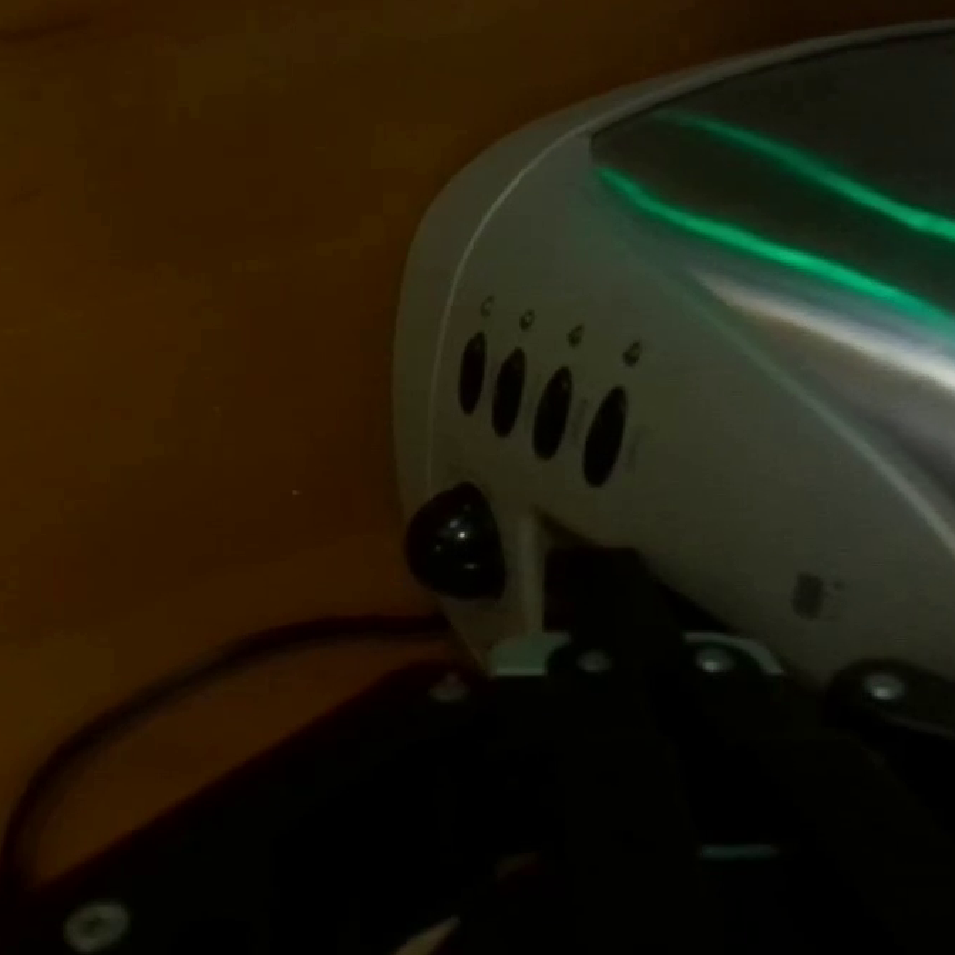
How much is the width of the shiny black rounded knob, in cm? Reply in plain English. A gripper closing on the shiny black rounded knob needs an opening of about 1.9 cm.
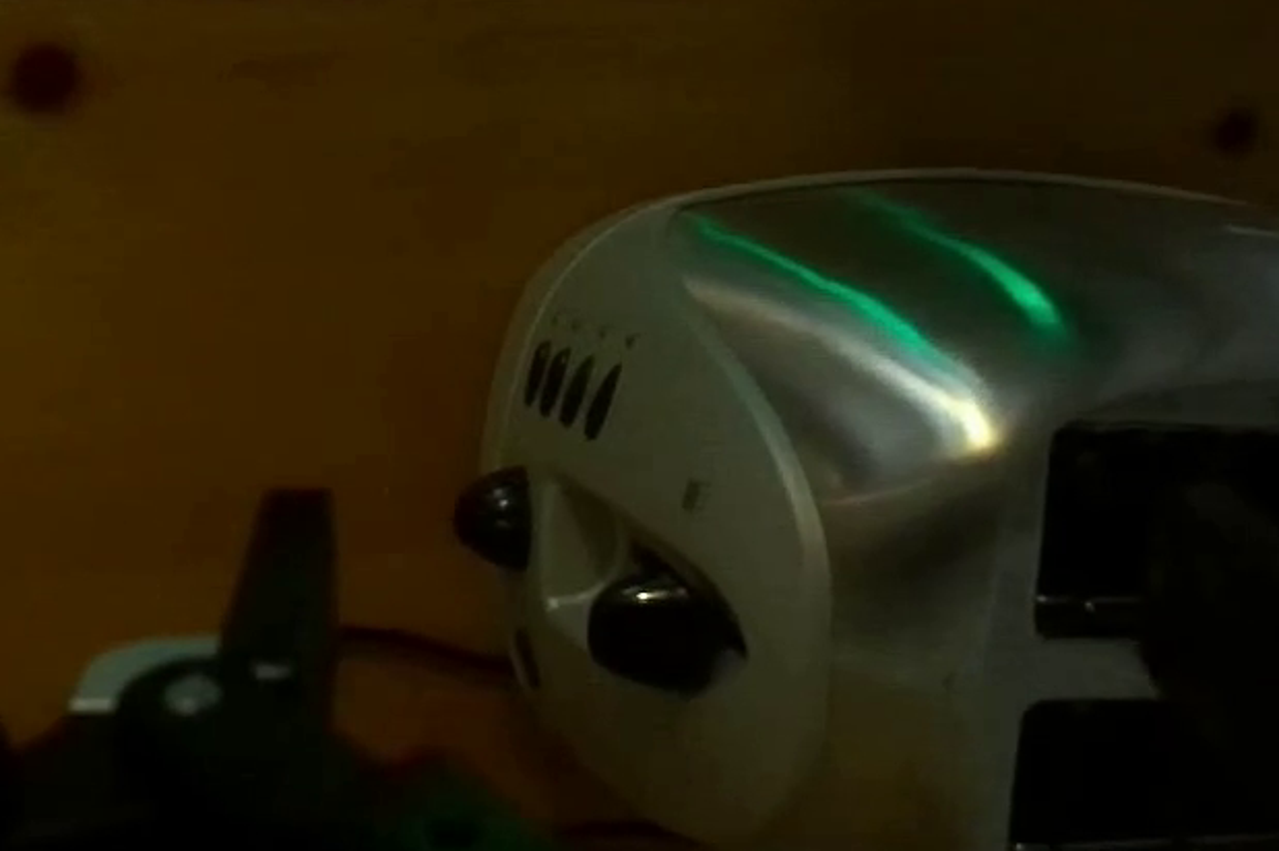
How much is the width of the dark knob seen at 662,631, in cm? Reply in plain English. A gripper closing on the dark knob seen at 662,631 needs an opening of about 2.4 cm.
